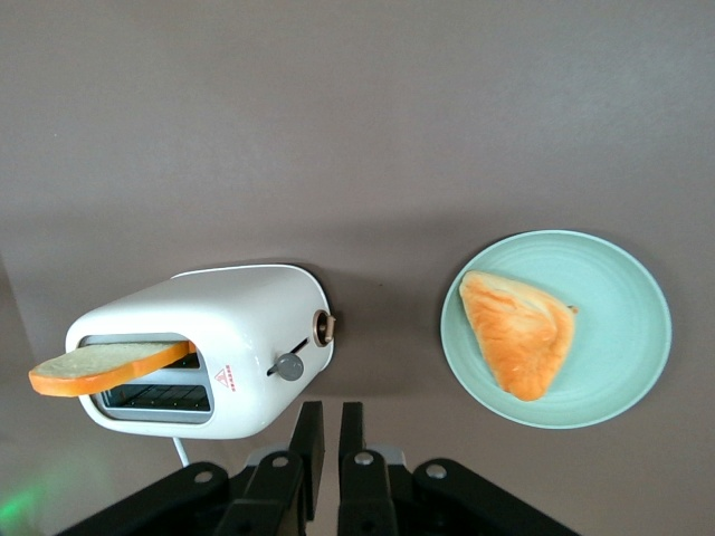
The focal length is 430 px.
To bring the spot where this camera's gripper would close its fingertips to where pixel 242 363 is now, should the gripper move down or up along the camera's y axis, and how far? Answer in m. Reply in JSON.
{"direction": "down", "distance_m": 0.023}

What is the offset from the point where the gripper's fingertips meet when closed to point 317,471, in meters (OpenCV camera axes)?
(-0.008, 0.026, 0.012)

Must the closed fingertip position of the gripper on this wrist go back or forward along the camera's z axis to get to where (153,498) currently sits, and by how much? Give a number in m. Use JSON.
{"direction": "back", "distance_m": 0.062}

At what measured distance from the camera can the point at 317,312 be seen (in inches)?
17.52

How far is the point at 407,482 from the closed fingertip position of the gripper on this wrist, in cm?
5.3

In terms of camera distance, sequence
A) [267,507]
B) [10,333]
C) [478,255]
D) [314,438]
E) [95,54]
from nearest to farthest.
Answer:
[267,507] → [314,438] → [478,255] → [95,54] → [10,333]

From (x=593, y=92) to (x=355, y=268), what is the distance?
0.275 meters

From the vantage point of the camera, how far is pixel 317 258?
482 mm

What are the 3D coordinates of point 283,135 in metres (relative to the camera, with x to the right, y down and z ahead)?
(-0.085, -0.143, 0.462)

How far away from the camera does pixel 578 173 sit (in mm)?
382

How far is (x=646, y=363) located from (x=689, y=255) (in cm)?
10.3

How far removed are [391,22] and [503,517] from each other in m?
0.424

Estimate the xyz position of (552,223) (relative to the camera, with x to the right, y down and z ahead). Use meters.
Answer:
(0.176, -0.042, 0.397)

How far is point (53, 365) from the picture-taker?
350 mm

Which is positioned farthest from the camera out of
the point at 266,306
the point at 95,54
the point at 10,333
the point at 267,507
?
the point at 10,333

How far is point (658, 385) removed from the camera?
40.0 cm

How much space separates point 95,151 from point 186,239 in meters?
0.169

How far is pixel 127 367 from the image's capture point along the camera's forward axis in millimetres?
335

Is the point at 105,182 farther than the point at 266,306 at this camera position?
Yes

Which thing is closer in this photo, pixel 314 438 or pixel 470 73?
pixel 314 438

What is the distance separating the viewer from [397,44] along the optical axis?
40.5 cm

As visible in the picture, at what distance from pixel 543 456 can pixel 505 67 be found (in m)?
0.390

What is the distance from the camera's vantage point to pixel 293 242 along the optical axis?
48.7cm

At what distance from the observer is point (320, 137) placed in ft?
1.475

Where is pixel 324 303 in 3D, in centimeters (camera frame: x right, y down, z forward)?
(-4.1, 3.7, 47.0)

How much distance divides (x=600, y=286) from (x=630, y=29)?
21.6 centimetres

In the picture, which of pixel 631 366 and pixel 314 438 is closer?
pixel 314 438
